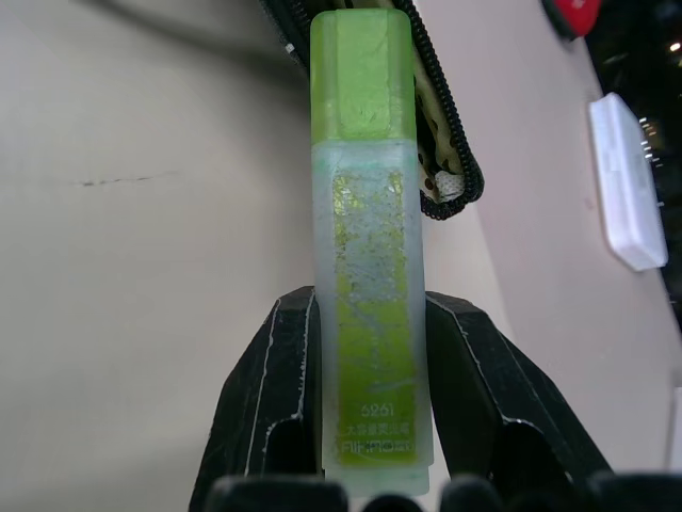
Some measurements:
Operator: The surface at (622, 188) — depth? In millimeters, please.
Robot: The depth is 451 mm.
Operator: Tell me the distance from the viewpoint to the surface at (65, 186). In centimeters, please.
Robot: About 13.2 cm.
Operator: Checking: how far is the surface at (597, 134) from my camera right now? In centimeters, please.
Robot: Somewhere near 49.1 cm.
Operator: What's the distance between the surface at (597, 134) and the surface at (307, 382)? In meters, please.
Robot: Straight line: 0.551 m.
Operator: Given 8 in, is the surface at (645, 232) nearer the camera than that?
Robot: Nope
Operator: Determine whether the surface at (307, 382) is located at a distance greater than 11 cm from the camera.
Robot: Nope
